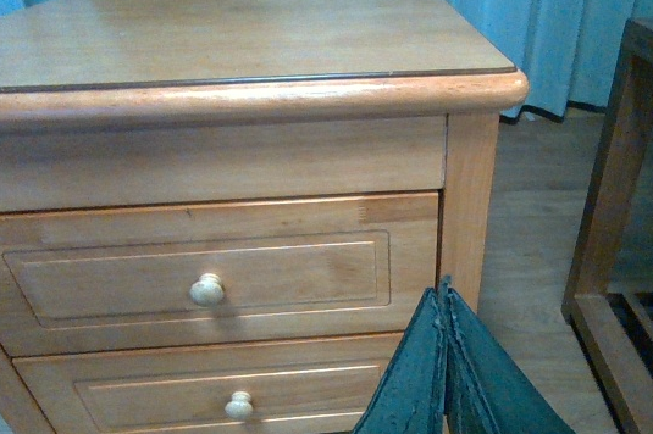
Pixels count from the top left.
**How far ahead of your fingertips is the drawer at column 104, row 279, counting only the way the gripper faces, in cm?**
21.9

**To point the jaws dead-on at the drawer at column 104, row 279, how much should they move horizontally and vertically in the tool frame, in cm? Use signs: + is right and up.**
(-23.4, -18.2)

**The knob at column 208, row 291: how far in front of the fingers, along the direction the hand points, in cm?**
21.1

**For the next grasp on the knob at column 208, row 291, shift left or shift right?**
left

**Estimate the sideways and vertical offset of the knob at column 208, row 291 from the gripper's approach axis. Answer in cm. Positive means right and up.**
(-14.9, -18.7)

